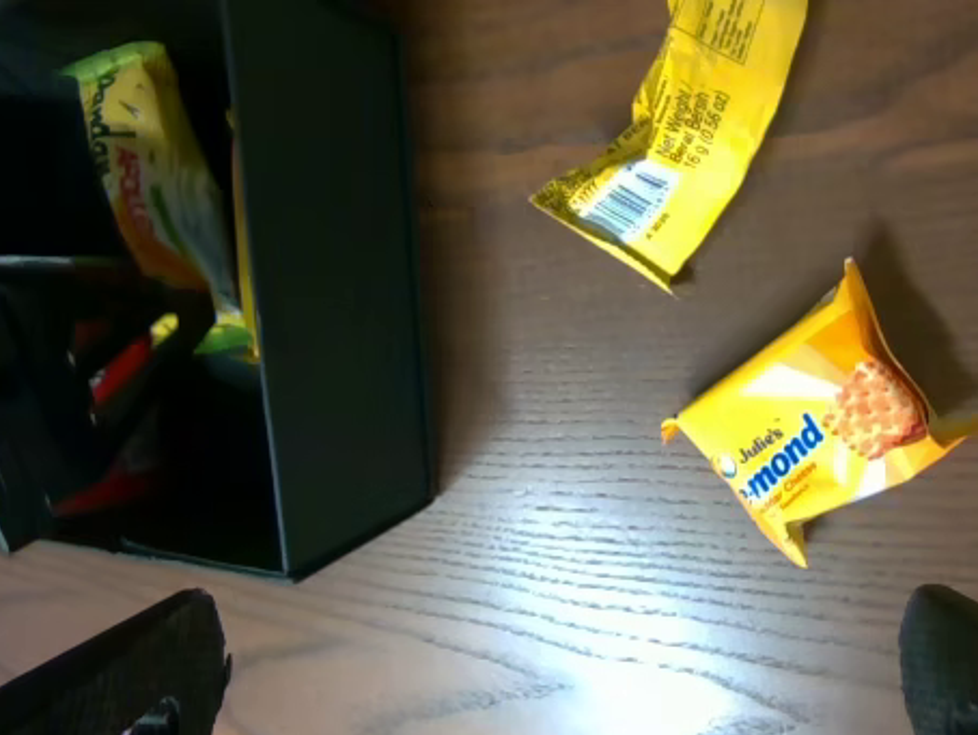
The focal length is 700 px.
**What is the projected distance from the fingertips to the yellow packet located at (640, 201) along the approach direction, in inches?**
Approx. 5.0 in.

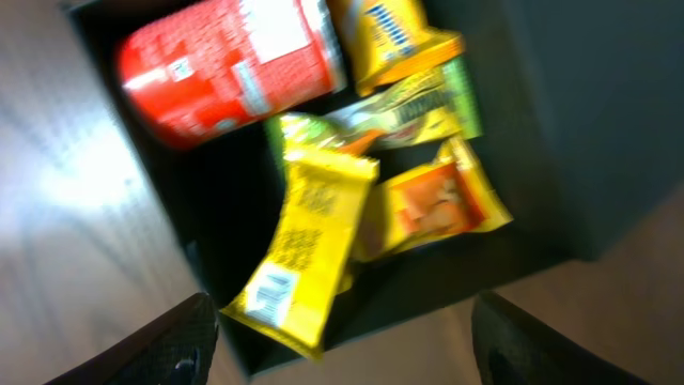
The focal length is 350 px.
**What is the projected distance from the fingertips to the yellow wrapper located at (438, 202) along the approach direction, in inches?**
Approx. 4.7 in.

